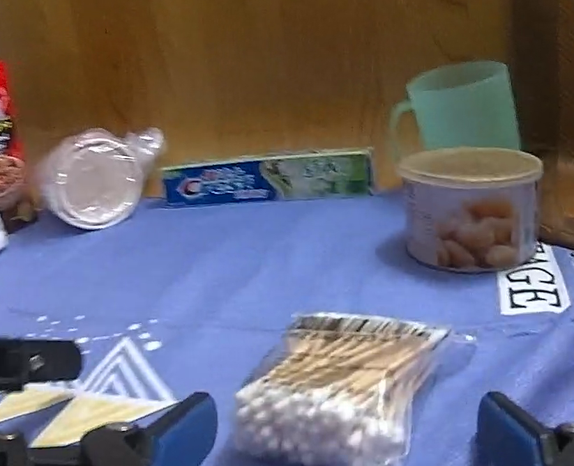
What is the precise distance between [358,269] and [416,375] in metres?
0.121

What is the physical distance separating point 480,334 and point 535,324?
0.026 metres

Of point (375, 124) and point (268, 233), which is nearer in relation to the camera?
point (268, 233)

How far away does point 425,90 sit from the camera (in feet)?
1.150

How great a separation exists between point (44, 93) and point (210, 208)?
0.322m

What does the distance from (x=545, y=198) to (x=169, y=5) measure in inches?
16.00

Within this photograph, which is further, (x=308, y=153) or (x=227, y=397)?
(x=308, y=153)

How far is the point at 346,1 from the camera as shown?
0.439 metres

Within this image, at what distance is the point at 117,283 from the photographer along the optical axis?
1.082 ft

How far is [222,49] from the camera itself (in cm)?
50.0

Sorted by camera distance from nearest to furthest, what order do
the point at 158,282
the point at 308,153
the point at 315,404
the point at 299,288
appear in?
the point at 315,404, the point at 299,288, the point at 158,282, the point at 308,153

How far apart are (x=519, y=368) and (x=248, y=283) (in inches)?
6.40

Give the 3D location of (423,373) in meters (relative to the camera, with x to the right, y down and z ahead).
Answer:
(0.048, 0.049, 0.174)

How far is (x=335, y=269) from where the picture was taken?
29.3cm

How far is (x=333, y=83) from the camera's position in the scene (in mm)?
476

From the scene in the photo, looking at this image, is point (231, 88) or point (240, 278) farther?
point (231, 88)

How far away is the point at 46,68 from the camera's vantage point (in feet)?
1.897

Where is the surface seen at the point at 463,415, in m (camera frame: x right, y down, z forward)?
(0.060, 0.063, 0.163)

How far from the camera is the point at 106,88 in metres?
0.568

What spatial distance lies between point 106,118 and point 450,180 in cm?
45.9

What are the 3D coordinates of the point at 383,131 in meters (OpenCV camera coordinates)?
(0.088, -0.095, 0.474)

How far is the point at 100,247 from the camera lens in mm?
402

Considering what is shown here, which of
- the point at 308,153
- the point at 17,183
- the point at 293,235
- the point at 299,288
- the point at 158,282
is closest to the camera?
the point at 299,288
